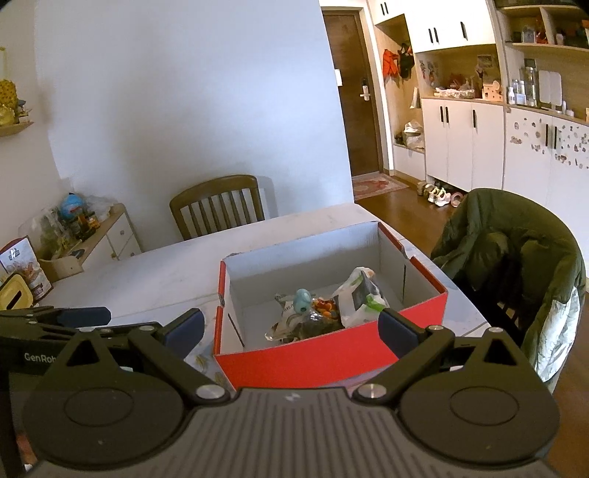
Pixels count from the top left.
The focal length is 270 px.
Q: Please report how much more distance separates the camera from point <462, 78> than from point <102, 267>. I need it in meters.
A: I'd say 1.07 metres.
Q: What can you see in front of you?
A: I see a room with a table holding an open box with plastic-wrapped items in it, a wooden chair behind the table, a jacket draped on the right, and cabinets and a door in the background.
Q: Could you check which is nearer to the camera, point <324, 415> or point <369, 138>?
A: The closer one is point <324, 415>.
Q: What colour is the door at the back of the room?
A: The door is brown.
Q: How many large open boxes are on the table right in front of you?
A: Just one.
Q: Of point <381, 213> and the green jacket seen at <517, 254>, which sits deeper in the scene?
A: Point <381, 213>.
